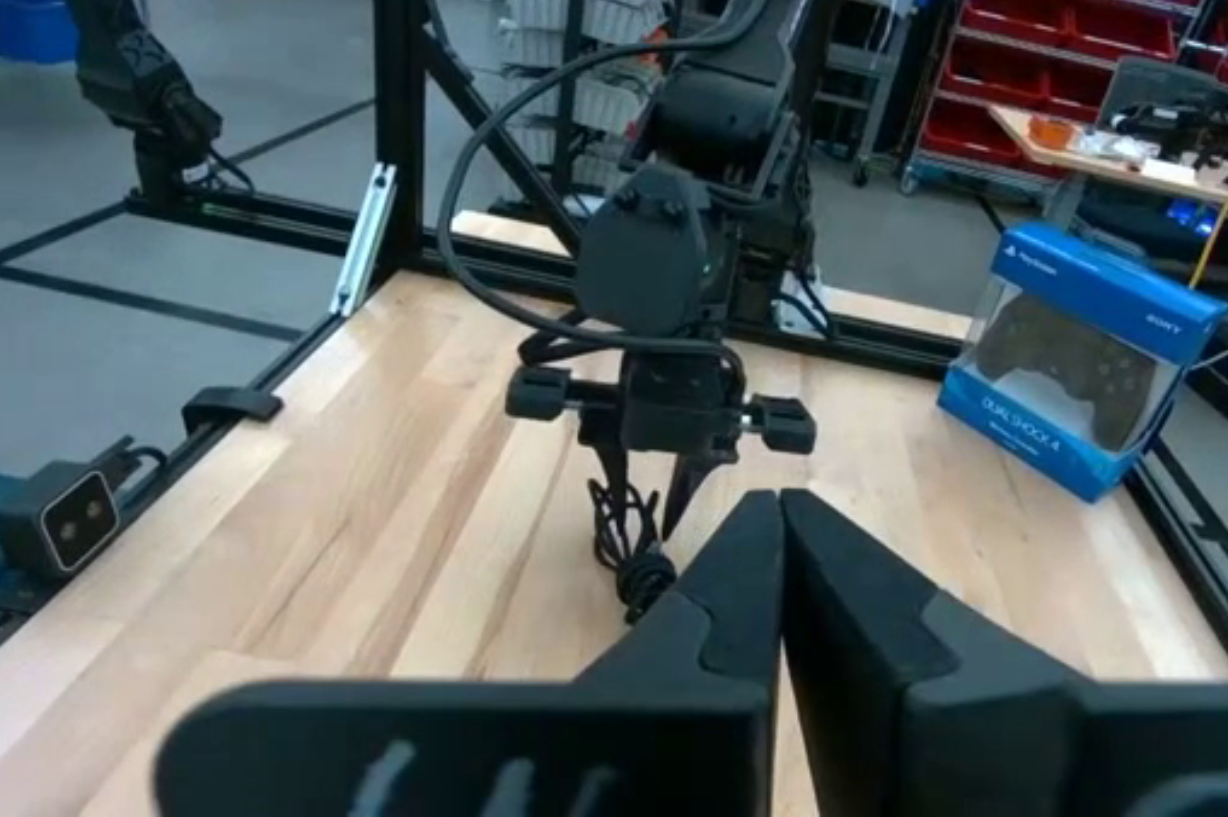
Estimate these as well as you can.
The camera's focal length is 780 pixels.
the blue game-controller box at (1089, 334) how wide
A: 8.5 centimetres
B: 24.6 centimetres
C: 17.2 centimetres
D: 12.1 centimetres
C
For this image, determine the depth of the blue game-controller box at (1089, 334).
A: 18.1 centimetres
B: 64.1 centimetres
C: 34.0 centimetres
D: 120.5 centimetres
B
